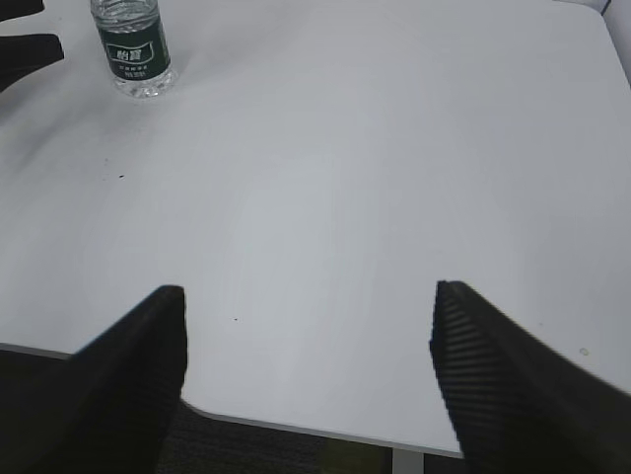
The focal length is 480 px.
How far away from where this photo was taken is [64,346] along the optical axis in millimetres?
342

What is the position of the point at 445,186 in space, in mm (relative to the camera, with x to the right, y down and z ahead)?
(118, -31, 450)

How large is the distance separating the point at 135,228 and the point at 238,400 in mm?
169

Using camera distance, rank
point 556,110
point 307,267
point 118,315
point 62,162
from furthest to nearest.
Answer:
point 556,110 → point 62,162 → point 307,267 → point 118,315

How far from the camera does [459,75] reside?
1.791 feet

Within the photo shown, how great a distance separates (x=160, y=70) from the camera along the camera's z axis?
48.4 cm

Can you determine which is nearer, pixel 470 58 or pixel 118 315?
pixel 118 315

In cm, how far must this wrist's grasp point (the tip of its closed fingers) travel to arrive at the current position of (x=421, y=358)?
25.4

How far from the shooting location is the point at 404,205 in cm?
43.4

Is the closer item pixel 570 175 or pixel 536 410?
pixel 536 410

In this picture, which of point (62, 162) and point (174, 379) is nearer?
point (174, 379)

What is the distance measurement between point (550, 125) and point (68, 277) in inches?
18.68

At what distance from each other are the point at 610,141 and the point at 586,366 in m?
0.256

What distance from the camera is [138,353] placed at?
0.090 metres

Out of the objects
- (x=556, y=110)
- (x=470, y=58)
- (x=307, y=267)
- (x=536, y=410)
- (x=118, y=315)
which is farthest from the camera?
(x=470, y=58)

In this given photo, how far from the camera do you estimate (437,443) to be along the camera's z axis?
1.046 ft

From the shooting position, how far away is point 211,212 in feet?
1.371

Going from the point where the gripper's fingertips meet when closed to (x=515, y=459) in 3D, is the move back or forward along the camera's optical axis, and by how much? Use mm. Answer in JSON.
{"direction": "back", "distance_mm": 42}

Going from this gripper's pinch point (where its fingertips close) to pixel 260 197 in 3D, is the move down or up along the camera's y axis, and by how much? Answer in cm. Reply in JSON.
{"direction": "up", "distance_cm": 4.5}

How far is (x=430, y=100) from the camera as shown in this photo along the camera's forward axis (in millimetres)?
520

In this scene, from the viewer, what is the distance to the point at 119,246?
39.3cm

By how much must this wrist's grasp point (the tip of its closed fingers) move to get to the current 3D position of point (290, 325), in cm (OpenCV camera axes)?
(-1.9, 5.4, 24.0)

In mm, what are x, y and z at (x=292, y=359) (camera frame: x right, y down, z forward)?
(-18, 100, 346)

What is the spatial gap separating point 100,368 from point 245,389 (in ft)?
0.878

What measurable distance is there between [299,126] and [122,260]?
0.691ft

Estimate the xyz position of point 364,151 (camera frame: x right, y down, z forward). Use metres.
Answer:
(0.045, -0.066, 0.471)

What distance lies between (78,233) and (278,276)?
168 mm
